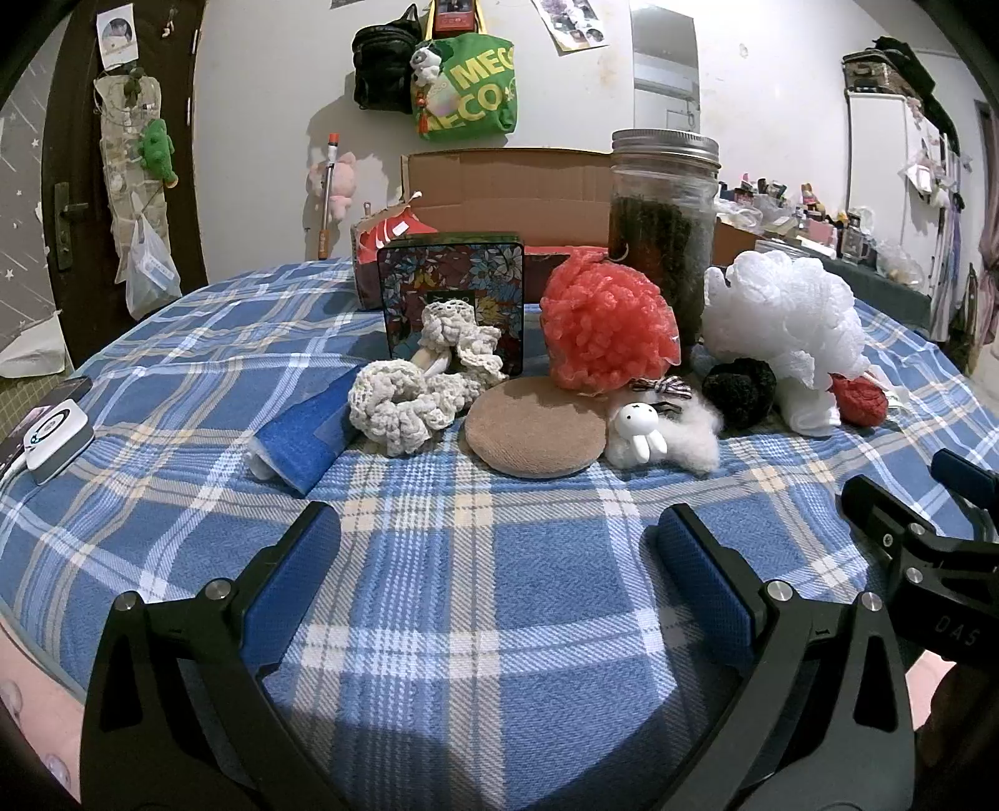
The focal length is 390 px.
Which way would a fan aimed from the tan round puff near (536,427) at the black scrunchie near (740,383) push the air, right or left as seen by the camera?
right
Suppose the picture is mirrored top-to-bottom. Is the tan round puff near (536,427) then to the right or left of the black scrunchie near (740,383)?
left
